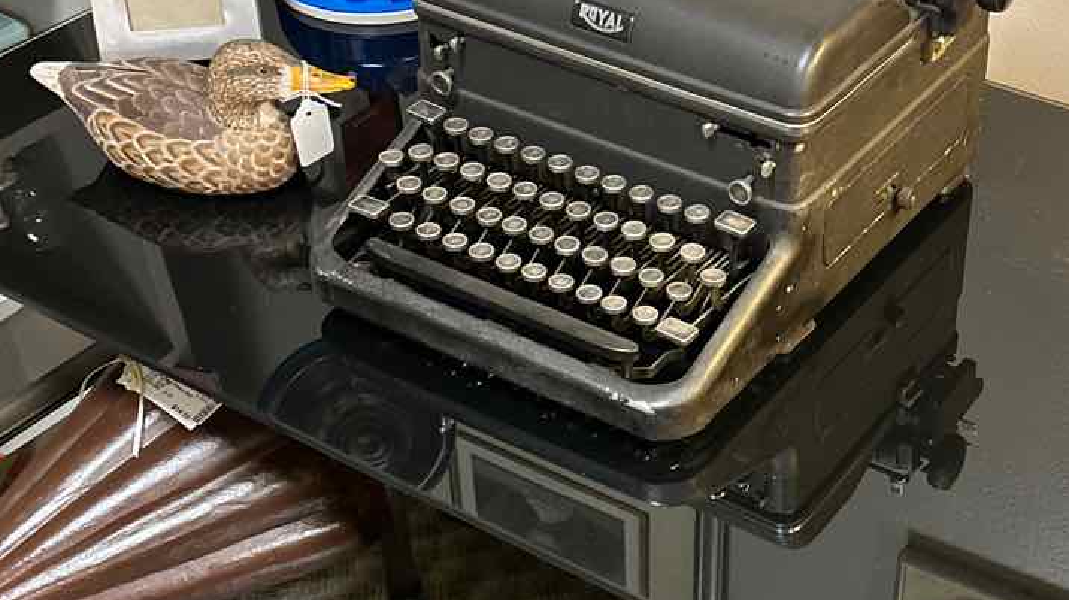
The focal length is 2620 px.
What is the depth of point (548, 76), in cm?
154.0
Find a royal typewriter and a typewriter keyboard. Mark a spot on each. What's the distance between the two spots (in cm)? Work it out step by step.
Royal typewriter: at (680, 79), depth ~ 148.4 cm
Typewriter keyboard: at (553, 247), depth ~ 151.0 cm
Difference across the image ~ 11.8 cm
Depth difference = 151.0 - 148.4 = 2.6 cm
Total distance = sqrt(difference across the image**2 + depth difference**2) = sqrt(11.8**2 + 2.6**2) = 12.1 cm
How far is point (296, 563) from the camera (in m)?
1.69
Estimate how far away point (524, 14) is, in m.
1.52
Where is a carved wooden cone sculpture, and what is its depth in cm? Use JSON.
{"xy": [138, 530], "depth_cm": 167.3}
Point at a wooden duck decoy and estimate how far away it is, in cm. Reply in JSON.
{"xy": [193, 115], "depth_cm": 166.5}
